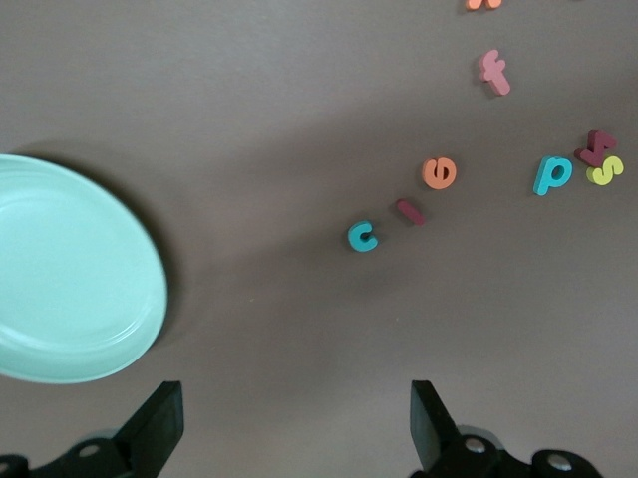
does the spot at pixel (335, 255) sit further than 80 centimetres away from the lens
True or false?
false
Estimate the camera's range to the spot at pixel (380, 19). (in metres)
0.268 metres
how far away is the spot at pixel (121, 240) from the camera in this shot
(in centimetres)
30.6 centimetres
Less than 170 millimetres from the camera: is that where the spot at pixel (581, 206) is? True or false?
false
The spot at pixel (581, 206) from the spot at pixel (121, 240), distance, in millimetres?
386 millimetres
